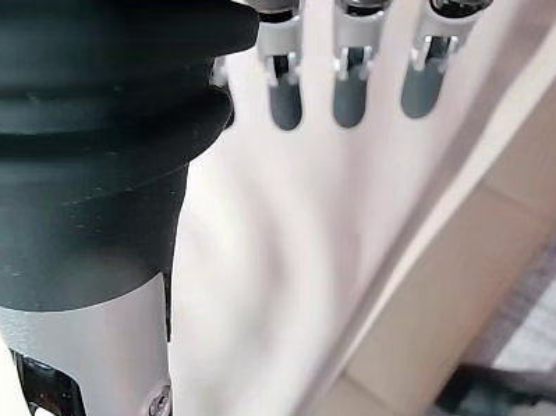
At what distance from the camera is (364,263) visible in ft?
1.061

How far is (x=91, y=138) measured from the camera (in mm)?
52

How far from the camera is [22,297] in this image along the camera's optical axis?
6.0 centimetres

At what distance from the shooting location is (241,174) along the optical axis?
0.911ft

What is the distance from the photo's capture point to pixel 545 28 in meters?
0.341

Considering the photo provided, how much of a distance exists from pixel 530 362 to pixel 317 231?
0.369 m

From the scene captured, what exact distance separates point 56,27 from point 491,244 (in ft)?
1.200

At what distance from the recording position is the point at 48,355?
0.064 metres

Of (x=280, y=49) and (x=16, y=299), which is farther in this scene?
(x=280, y=49)

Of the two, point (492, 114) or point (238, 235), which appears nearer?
point (238, 235)

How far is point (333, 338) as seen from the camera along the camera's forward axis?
33.0cm

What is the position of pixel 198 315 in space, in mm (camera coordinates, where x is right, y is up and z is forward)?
(-51, -69, 280)

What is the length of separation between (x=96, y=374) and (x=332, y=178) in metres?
0.241

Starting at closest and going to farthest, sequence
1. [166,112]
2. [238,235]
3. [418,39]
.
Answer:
[166,112] < [418,39] < [238,235]

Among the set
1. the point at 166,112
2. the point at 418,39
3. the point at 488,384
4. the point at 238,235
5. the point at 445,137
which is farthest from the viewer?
the point at 488,384

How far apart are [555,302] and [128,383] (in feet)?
1.820

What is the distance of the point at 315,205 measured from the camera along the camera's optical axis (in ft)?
0.962

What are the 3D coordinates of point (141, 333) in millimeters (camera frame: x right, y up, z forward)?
(-22, -20, 69)

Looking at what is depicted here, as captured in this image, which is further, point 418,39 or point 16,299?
point 418,39

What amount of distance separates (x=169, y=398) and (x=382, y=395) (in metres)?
0.317

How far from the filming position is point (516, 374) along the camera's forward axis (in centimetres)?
49.9

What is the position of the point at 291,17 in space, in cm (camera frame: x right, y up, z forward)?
(0.5, 6.3, 14.9)

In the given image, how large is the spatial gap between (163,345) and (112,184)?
0.035m
